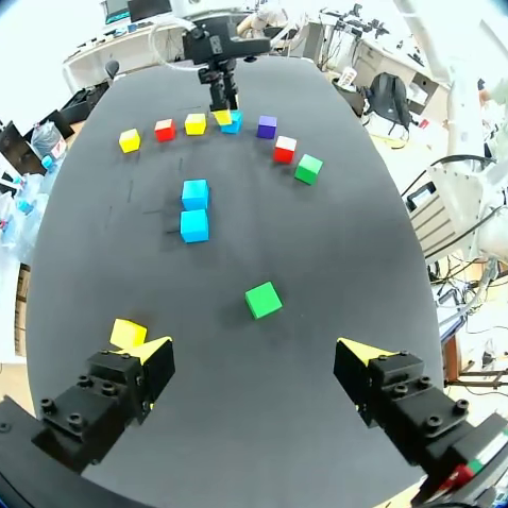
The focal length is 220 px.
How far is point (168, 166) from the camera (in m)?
0.324
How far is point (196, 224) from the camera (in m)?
0.257
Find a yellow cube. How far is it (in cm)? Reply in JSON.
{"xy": [129, 333], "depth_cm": 20.9}
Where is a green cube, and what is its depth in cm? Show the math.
Pixel: (261, 301)
Edge pixels: (248, 308), (277, 293)
Apparent size = sqrt((277 - 248)^2 + (308 - 293)^2) = 33 px
Actual size ≈ 3.5 cm
Distance from the camera = focal length * actual size / apparent size = 220 * 3.5 / 33 = 23.3 cm
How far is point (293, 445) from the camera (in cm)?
19.9
